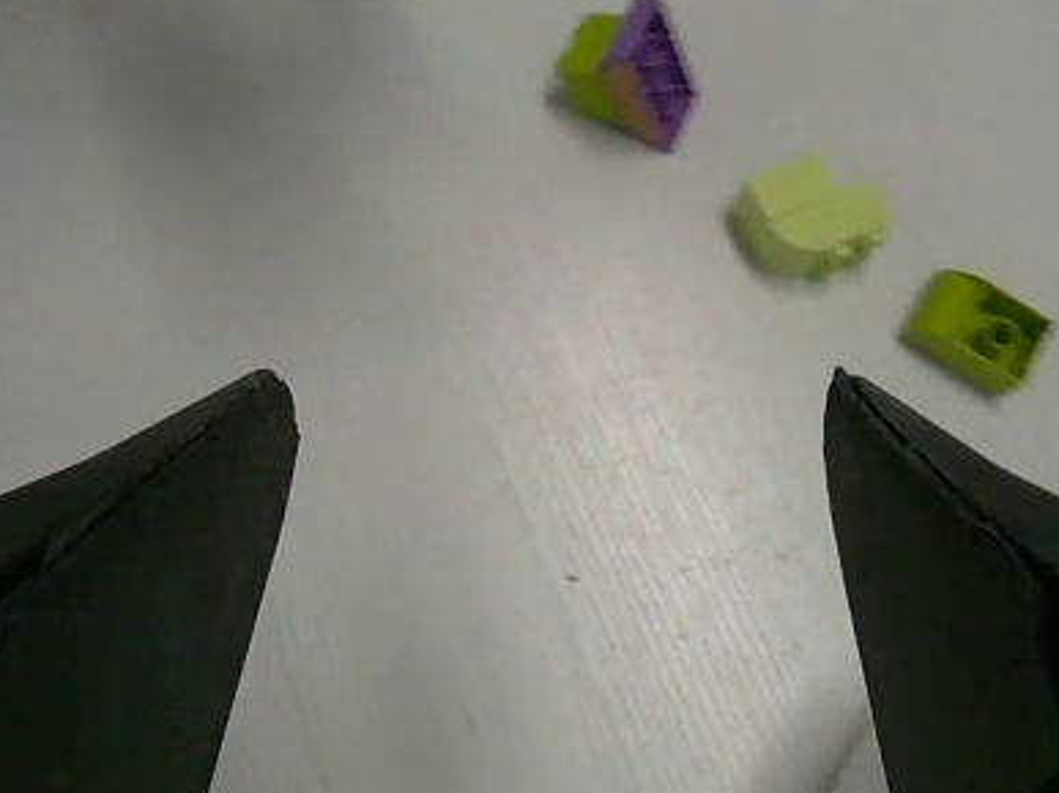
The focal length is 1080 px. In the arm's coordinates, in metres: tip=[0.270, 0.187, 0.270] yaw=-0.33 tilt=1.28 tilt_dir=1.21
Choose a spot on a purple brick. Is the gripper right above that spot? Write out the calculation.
Purple brick: at (647, 47)
Where the gripper would land: (502, 594)
Offset right in the image ≈ 0.046 m
Offset up in the image ≈ 0.202 m
Image right, in the arm's axes = (cos(yaw), sin(yaw)) = (cos(-0.33), sin(-0.33)) = (0.946, -0.324)
Image up, in the arm's axes = (-sin(yaw), cos(yaw)) = (0.324, 0.946)
Move = offset right · image right + offset up · image up = 0.046 · (0.946, -0.324) + 0.202 · (0.324, 0.946) = (0.109, 0.176) m
New position = tip + move = (0.270, 0.187) + (0.109, 0.176) = (0.379, 0.363) m
Length of the move = √(0.109² + 0.176²) = 0.207 m
Lined up (within 0.02 m)? 0.207 ≥ 0.02, so no
